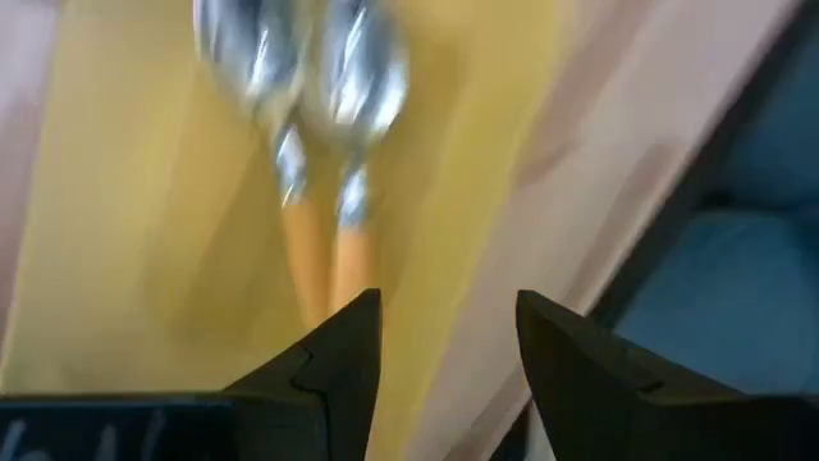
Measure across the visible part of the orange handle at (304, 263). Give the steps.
True span ~ 1.5 cm
Endpoints: (290, 266), (325, 259)
Apparent span = sqrt((325 - 290)**2 + (266 - 259)**2) = 36 px
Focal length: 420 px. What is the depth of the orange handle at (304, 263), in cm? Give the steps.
Depth = focal length * true span / apparent span = 420 * 1.5 / 36 = 17.5 cm
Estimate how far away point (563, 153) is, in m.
0.203
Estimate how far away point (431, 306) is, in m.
0.211
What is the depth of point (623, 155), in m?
0.209
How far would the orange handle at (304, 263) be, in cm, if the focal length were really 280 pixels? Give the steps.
Depth = focal length * true span / apparent span = 280 * 1.5 / 36 = 11.7 cm
